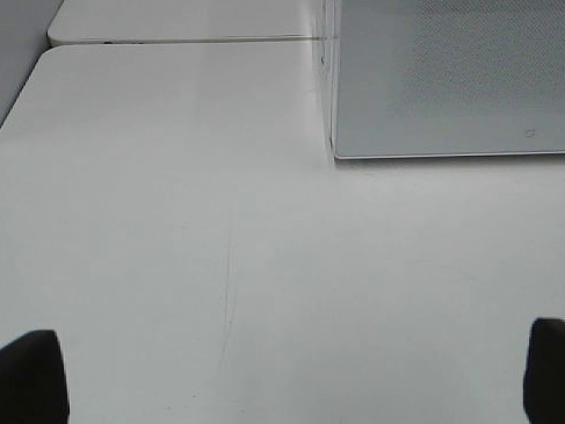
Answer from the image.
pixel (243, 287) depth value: 0.46 metres.
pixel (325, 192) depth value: 0.52 metres.
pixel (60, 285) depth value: 0.47 metres.
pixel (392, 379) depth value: 0.40 metres.
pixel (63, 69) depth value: 0.67 metres.
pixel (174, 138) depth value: 0.58 metres.
